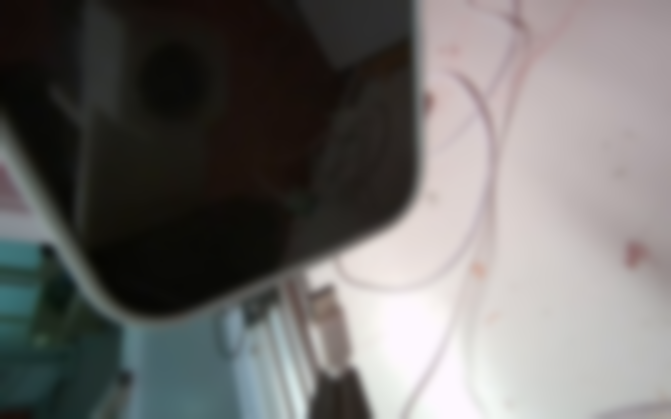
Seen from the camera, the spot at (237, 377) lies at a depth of 412 mm.
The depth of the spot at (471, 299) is 238 mm.
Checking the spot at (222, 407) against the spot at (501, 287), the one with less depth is the spot at (501, 287).
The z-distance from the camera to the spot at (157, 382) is 582 mm.
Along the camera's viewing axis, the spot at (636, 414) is 164 mm out.
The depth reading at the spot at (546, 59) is 253 mm.
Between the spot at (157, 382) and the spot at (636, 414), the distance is 688 mm.
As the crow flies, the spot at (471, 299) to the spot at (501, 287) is 24 mm.
